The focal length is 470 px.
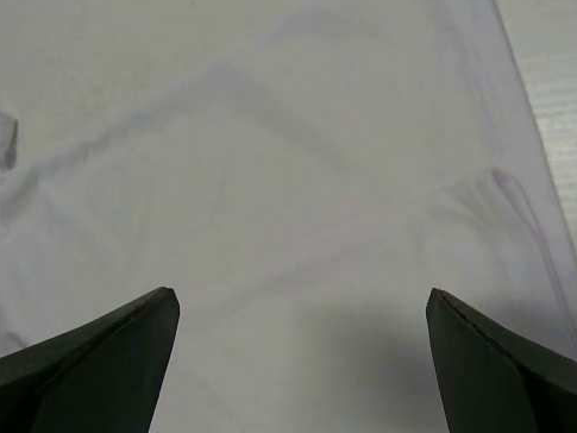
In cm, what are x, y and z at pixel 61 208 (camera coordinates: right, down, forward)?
(-16.4, -0.5, 34.9)

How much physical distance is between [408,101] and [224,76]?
0.110 m

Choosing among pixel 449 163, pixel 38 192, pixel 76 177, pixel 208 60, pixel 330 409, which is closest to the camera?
pixel 449 163

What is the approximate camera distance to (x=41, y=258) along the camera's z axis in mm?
363

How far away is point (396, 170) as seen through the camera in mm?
214

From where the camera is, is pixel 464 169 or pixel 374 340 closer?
pixel 464 169

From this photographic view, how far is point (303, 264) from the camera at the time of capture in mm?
239

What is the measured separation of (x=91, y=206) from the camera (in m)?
0.331

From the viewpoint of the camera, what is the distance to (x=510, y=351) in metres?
0.089

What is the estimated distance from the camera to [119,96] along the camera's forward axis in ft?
1.037

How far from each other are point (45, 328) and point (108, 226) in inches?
4.32

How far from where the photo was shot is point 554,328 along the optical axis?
176 millimetres

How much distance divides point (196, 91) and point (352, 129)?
0.343 ft

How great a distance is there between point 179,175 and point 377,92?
5.16 inches

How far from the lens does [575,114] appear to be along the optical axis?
0.175m

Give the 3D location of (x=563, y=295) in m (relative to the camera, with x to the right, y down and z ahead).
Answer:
(0.109, 0.031, 0.175)

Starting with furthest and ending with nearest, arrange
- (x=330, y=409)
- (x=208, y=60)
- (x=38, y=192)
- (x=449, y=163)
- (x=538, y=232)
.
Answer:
(x=38, y=192) → (x=208, y=60) → (x=330, y=409) → (x=449, y=163) → (x=538, y=232)

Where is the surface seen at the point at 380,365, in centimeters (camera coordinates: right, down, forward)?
(4.4, 7.1, 21.6)

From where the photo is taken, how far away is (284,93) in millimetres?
247

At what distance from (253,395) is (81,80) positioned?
24.4cm

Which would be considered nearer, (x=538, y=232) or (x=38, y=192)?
(x=538, y=232)

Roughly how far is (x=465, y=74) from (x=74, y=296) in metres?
0.296

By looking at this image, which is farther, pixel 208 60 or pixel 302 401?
pixel 208 60
